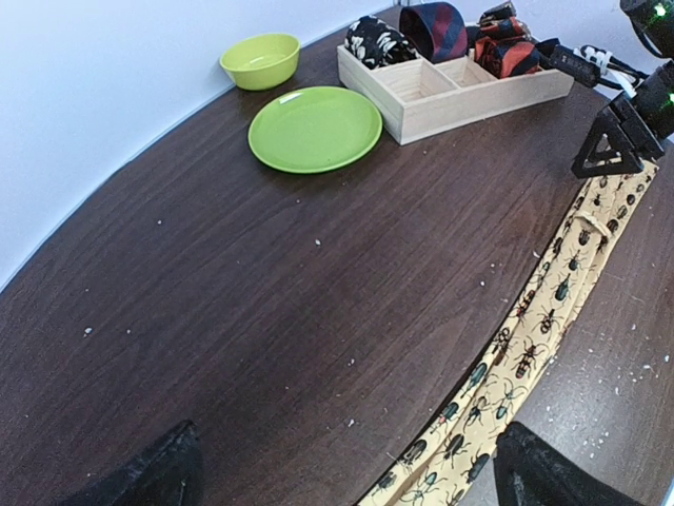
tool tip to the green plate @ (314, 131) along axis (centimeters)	35.2
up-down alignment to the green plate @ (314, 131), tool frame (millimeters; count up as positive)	66
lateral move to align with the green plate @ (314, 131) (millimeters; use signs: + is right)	-41
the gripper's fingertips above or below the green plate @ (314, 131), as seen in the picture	below
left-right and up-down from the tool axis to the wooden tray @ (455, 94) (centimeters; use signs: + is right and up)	[11.4, 11.3]
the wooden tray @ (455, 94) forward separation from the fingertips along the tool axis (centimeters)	32.7
